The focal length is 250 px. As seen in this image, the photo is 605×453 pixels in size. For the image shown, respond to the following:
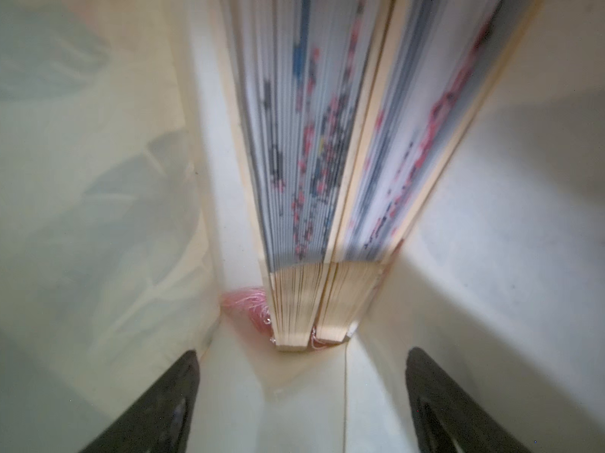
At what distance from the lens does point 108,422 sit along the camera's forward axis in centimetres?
12.4

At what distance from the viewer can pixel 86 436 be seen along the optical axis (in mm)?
115

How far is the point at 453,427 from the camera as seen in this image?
64 millimetres

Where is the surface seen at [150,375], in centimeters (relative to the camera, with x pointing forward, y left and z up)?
(14.5, 8.8, -8.1)

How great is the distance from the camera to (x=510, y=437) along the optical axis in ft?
0.197

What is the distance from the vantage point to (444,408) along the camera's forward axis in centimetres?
6.9

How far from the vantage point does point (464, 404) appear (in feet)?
0.222

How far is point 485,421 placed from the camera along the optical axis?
0.064 m

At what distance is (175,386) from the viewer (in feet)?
0.277

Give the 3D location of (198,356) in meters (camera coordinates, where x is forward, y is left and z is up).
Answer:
(0.190, 0.078, -0.091)

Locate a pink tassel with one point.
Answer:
[247, 306]
